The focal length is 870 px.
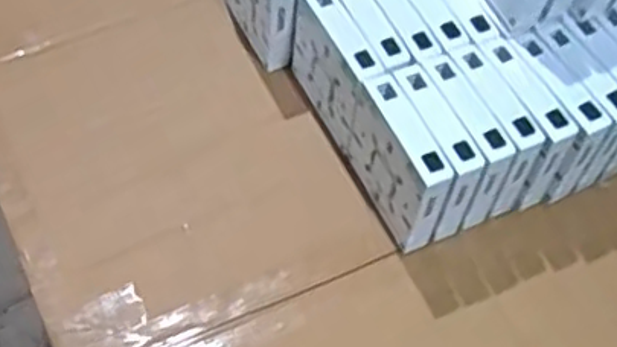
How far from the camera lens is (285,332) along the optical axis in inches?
21.70

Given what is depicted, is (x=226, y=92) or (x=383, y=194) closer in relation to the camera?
(x=383, y=194)

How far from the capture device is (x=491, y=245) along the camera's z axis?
0.584 metres

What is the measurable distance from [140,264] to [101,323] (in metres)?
0.051

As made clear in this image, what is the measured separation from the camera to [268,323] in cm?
55.3

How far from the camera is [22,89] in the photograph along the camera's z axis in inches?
25.42

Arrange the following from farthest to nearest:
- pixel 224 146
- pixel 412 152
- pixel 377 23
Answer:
1. pixel 224 146
2. pixel 377 23
3. pixel 412 152

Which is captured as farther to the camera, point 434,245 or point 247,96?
point 247,96

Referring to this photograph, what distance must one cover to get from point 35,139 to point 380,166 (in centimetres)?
25.3

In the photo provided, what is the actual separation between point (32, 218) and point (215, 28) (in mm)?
215

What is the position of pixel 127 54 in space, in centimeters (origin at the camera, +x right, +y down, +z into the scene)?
(-14.3, -9.4, 67.6)

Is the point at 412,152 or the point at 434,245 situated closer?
the point at 412,152

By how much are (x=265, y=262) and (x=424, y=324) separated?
11.0cm

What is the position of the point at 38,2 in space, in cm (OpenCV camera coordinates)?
(-21.9, -13.9, 69.3)

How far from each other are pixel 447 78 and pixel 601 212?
0.494ft

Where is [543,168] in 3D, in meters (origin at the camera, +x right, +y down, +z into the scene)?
(0.148, -0.003, 0.561)

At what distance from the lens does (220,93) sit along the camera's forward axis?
0.660 m

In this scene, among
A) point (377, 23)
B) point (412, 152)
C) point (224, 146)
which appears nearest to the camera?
point (412, 152)

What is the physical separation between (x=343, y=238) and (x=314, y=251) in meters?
0.022

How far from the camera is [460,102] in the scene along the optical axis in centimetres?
54.7

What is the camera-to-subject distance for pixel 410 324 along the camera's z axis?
0.555 meters

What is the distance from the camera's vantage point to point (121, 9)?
698mm

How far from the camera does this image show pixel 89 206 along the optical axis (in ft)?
1.975
